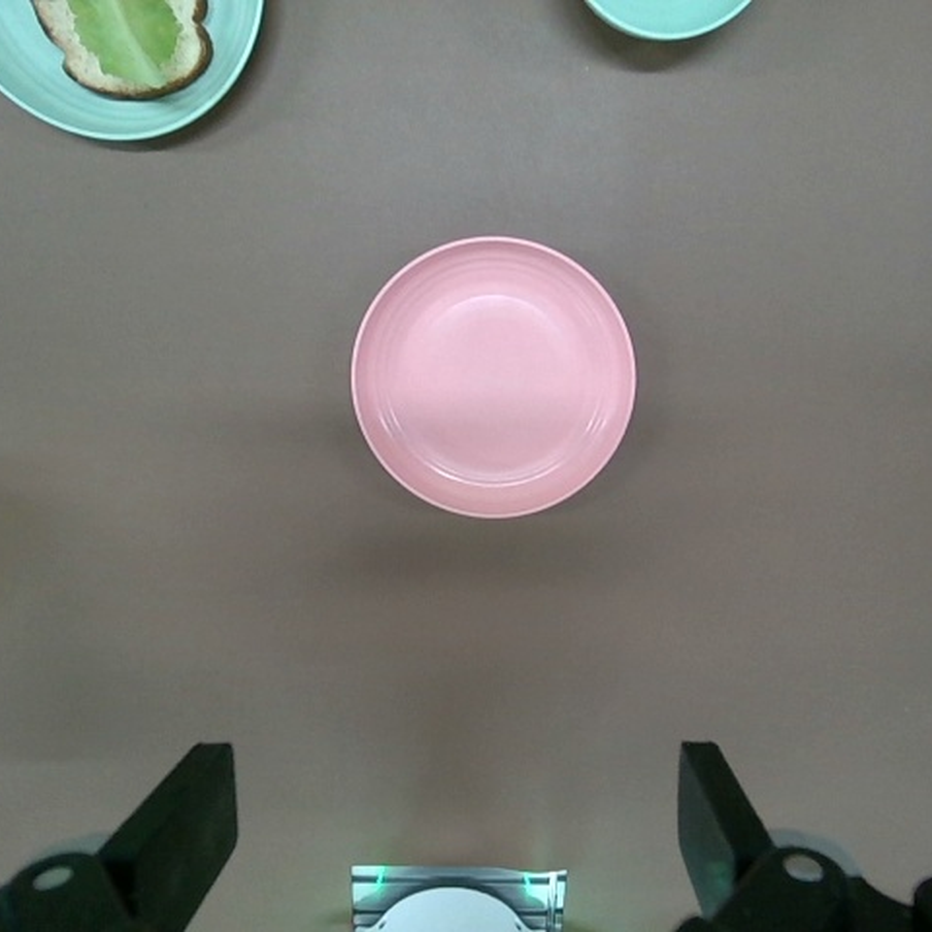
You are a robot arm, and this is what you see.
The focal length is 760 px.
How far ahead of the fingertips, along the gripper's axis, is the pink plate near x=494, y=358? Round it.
In the gripper's forward direction, the gap from the tips to the pink plate near x=494, y=358 measures 0.39 m.
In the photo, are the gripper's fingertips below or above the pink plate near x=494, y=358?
The gripper's fingertips appear below the pink plate near x=494, y=358 in the photo.
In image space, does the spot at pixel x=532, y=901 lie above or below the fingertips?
In the image, the spot at pixel x=532, y=901 is below the fingertips.
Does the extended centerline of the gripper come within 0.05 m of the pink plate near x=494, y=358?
No
